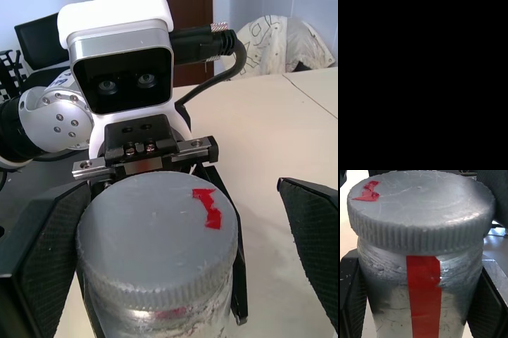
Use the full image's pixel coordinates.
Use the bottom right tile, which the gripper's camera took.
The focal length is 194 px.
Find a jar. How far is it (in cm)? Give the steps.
Location: (421, 308)
Endpoints: (360, 263), (481, 263)
Span in the image = 481 − 360 = 121 px
Real span ≈ 4.2 cm
Depth = focal length × real span / span in the image = 194 × 4.2 / 121 = 6.7 cm
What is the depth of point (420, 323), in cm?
6.7
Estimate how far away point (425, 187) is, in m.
0.068
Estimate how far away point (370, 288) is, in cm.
7.1
